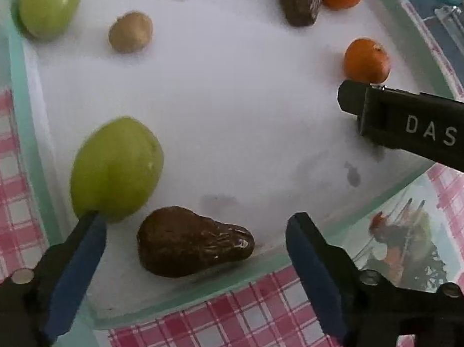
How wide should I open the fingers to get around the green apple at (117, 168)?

3.8 centimetres

